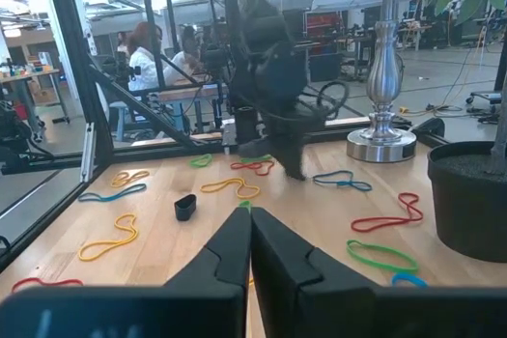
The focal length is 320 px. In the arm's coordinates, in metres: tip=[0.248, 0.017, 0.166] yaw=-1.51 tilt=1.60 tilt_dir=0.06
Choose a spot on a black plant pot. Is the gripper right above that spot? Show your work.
Black plant pot: pixel (483, 204)
Going straight down, the gripper lands: below the image
Gap right in the image: about 0.227 m
Gap up in the image: about 0.176 m
Image right, in the arm's axes = (cos(yaw), sin(yaw)) = (cos(-1.51), sin(-1.51)) = (0.061, -0.998)
Image up, in the arm's axes = (-sin(yaw), cos(yaw)) = (0.998, 0.061)
Move = gap right * image right + gap up * image up = 0.227 * (0.061, -0.998) + 0.176 * (0.998, 0.061) = (0.189, -0.216) m
New position = tip + move = (0.248, 0.017) + (0.189, -0.216) = (0.437, -0.199) m
Length of the move = sqrt(0.189^2 + (-0.216)^2) = 0.287 m
Lined up (within 0.02 m)? 0.287 >= 0.02, so no
